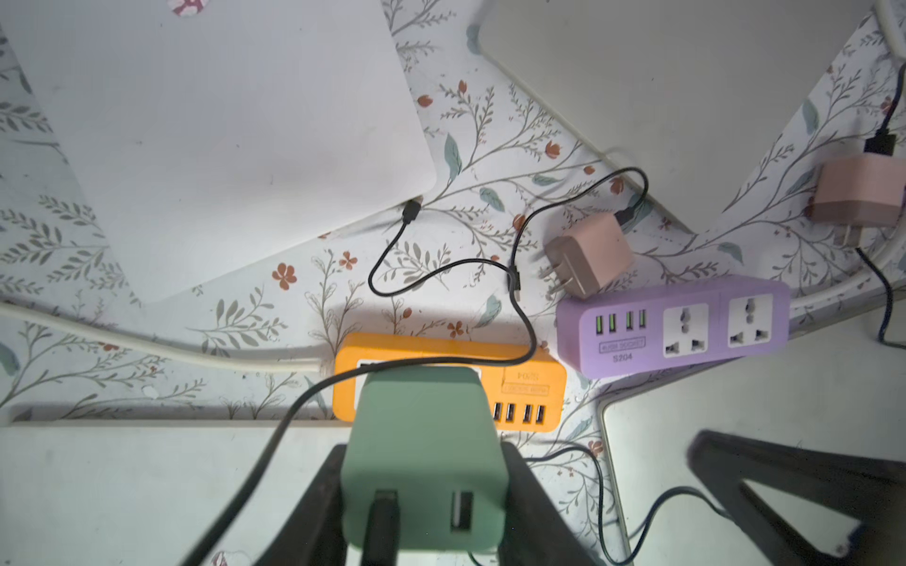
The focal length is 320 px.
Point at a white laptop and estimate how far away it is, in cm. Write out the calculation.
Position in the image: (221, 137)
Edges: (66, 156), (388, 25)
Apparent span = √((388 - 66)² + (156 - 25)²) = 348 px
Actual span ≈ 20.4 cm
Distance from the camera = focal length · actual span / apparent span = 320 · 20.4 / 348 = 18.8 cm
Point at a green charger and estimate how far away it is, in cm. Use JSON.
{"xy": [423, 455], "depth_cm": 7.6}
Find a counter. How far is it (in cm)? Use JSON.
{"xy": [490, 146], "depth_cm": 21.5}
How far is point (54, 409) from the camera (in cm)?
22.1
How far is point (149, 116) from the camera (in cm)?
18.7
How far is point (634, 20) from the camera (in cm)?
19.6
